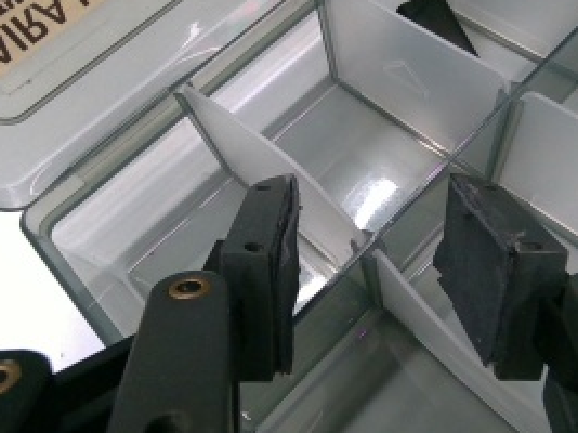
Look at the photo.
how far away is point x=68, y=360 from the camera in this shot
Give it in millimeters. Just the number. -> 142
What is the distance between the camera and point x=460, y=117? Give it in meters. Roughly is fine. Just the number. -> 0.12
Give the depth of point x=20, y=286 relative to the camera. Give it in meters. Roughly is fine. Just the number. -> 0.16
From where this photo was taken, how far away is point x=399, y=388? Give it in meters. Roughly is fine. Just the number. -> 0.12
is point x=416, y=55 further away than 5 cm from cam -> Yes
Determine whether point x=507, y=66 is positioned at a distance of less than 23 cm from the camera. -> Yes
